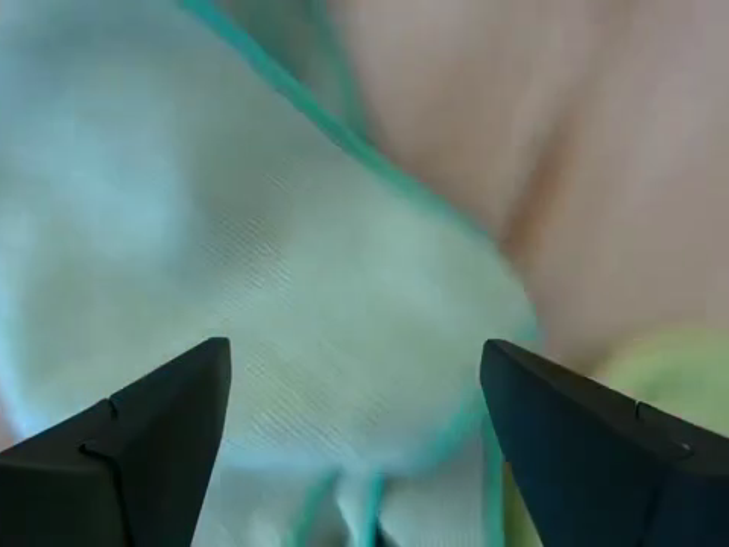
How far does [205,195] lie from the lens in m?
0.176

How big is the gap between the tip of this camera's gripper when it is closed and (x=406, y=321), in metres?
0.075

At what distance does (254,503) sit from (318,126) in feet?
0.505

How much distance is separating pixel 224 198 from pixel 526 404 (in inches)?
5.07

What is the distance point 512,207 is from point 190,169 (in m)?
0.118

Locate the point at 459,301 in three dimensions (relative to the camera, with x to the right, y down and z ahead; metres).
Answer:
(0.034, 0.010, 0.183)

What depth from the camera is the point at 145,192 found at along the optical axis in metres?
0.175

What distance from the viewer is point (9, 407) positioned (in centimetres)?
18.6

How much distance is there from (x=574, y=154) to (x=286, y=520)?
7.22 inches

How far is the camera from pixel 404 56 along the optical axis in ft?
0.572

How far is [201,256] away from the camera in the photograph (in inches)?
7.09

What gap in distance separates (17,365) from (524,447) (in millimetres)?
192

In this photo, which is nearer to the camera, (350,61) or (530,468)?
(530,468)

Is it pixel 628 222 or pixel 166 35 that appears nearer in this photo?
pixel 166 35

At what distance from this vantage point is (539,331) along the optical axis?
19.4cm

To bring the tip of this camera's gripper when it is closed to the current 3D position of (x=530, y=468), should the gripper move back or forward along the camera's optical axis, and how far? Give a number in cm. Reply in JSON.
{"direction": "back", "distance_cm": 2.0}

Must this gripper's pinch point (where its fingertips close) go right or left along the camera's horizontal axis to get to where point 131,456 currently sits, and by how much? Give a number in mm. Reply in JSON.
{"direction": "left", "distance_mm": 29}

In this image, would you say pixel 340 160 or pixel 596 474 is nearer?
pixel 596 474

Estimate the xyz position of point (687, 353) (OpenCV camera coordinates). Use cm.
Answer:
(12.3, 3.1, 19.9)

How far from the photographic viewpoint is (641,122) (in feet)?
0.599

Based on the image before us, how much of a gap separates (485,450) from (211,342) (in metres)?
0.135

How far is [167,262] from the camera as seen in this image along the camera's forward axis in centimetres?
18.0

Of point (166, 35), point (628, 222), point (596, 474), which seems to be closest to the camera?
point (596, 474)

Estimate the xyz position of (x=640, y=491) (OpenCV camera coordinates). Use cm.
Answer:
(3.5, 2.8, 6.6)

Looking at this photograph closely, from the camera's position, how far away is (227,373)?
9.8cm

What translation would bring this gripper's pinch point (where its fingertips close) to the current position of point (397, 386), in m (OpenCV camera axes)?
(0.011, 0.022, 0.073)

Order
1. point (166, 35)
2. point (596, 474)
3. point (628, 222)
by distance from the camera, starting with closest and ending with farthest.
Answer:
1. point (596, 474)
2. point (166, 35)
3. point (628, 222)
